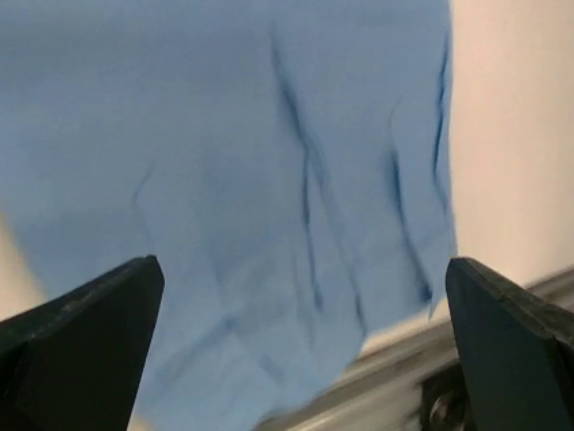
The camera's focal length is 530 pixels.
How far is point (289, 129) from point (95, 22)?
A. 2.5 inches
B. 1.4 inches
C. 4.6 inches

C

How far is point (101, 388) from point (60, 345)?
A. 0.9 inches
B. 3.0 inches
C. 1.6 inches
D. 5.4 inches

A

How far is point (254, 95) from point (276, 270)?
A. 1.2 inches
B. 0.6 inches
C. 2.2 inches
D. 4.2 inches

D

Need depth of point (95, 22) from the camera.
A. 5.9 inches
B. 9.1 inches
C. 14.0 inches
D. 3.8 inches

B

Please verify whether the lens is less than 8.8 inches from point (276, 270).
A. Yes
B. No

B

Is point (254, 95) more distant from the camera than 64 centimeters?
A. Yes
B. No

B

